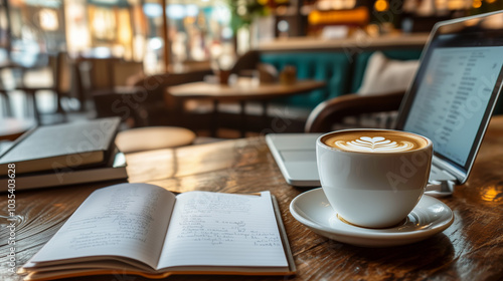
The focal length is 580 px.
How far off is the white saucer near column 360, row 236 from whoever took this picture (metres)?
0.513 m
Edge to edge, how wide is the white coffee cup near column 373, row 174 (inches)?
3.9 in
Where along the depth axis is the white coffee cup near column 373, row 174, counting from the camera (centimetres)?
51.7 cm
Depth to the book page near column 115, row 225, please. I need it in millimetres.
540 mm
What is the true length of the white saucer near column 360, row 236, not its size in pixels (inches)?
5.7 in
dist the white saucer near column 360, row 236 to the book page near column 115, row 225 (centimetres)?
22.4 cm
